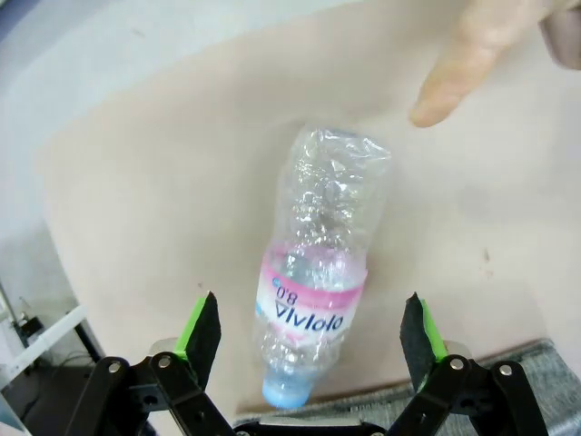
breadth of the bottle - 5 cm
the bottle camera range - 14 cm
